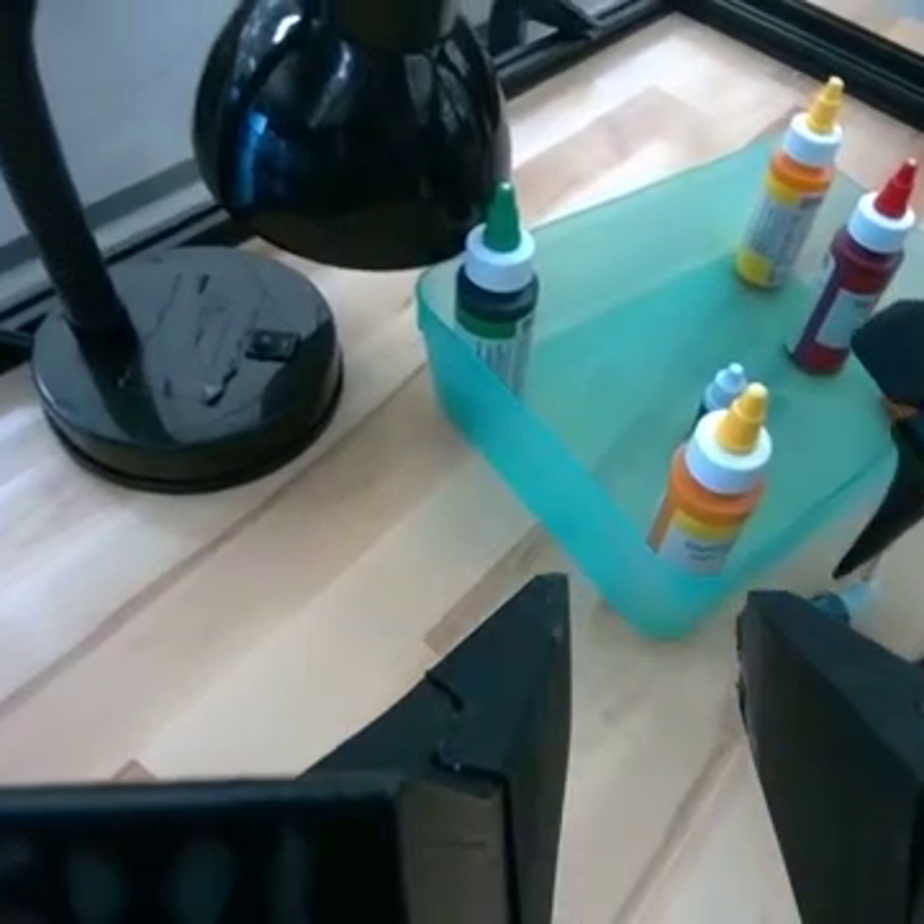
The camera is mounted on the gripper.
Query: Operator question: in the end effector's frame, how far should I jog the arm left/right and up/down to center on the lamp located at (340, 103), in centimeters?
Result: It's 9.8 cm left and 7.7 cm up in the gripper's frame.
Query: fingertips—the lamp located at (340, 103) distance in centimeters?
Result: Distance is 24.9 cm.
